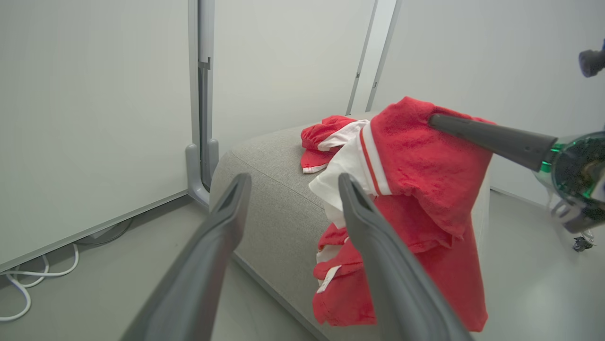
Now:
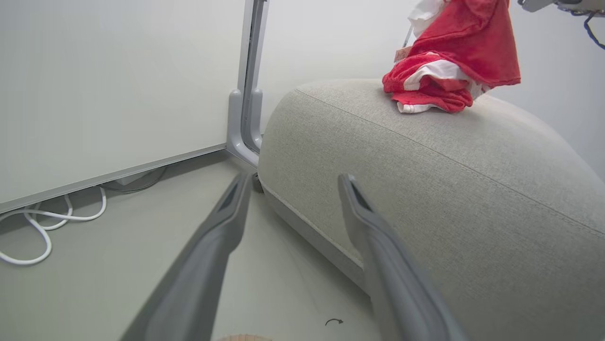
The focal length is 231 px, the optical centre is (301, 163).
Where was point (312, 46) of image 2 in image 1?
[261, 95]
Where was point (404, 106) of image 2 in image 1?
[304, 168]
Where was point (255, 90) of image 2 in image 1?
[210, 140]
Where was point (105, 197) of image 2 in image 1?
[77, 251]
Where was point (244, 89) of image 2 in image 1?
[199, 141]
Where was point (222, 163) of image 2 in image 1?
[186, 207]
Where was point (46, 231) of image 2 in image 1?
[26, 288]
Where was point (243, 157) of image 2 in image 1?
[203, 201]
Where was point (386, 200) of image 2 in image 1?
[291, 246]
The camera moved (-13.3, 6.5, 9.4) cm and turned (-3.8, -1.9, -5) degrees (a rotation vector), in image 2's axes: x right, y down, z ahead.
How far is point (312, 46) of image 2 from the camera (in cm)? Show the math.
Same point in image 1: (261, 95)
Lens distortion: small
With the camera's turn undone = (261, 95) rotated by (3.8, 1.9, 5) degrees = (275, 75)
Shift in x = 275 − 312 = -37 px
Pixels from centre = 275 − 301 = -26 px
Depth = (focal length × move right − pixels from centre × move ahead) ÷ shift = (231 × (-13.3) − (-26) × 9.4) ÷ (-37) = (-3072.3 − (-244.4)) ÷ (-37) = -2827.9 ÷ (-37) = 76.4 cm
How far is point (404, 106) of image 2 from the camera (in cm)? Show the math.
Same point in image 1: (304, 168)
Lens distortion: small
With the camera's turn undone = (304, 168) rotated by (3.8, 1.9, 5) degrees = (312, 153)
Shift in x = 312 − 404 = -92 px
Pixels from centre = 312 − 301 = 11 px
Depth = (focal length × move right − pixels from centre × move ahead) ÷ shift = (231 × (-13.3) − 11 × 9.4) ÷ (-92) = (-3072.3 − 103.4) ÷ (-92) = -3175.7 ÷ (-92) = 34.5 cm
